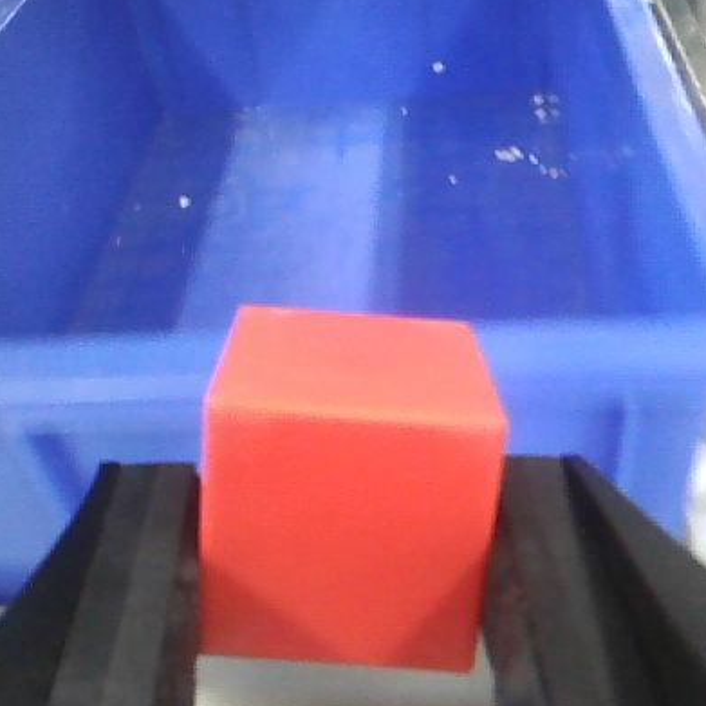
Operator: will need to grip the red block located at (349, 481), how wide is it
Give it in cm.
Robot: approximately 3 cm
